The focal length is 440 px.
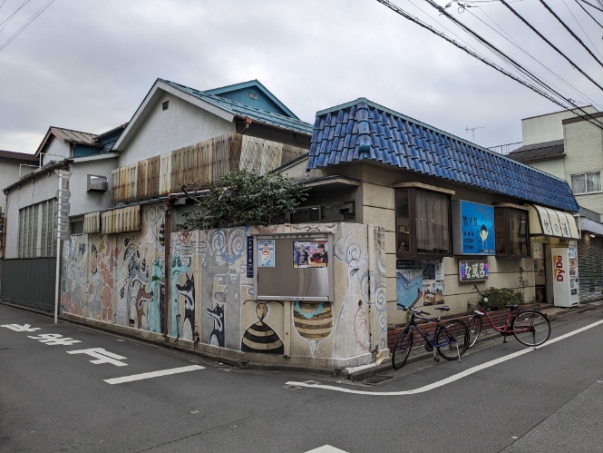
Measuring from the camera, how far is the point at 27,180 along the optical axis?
20078mm

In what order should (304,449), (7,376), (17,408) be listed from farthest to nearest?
(7,376), (17,408), (304,449)

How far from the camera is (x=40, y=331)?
41.4 ft

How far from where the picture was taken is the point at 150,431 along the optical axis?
509cm

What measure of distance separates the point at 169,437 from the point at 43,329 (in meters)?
10.3

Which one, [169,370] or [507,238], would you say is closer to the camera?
[169,370]

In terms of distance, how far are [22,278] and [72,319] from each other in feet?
21.1

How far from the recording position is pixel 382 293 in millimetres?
8484

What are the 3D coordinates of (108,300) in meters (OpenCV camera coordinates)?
(-5.69, 2.19, 13.02)

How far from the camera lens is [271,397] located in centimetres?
642

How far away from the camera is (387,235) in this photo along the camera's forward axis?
31.0 feet

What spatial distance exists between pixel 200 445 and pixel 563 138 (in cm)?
2829

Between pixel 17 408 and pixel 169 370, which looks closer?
pixel 17 408

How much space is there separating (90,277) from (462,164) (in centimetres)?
1157

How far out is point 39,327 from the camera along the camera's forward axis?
13516 millimetres

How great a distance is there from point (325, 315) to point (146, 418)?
3.45m

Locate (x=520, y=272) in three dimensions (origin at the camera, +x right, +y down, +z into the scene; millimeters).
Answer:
(7243, 1527, 14594)

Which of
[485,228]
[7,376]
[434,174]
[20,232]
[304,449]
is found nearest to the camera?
[304,449]

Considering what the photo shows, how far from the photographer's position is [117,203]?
16.6 metres

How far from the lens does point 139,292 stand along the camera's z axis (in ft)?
38.3

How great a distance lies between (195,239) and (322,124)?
3780mm

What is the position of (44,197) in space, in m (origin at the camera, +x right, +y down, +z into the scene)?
(-10.84, -1.23, 18.67)

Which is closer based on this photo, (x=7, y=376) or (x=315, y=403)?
(x=315, y=403)
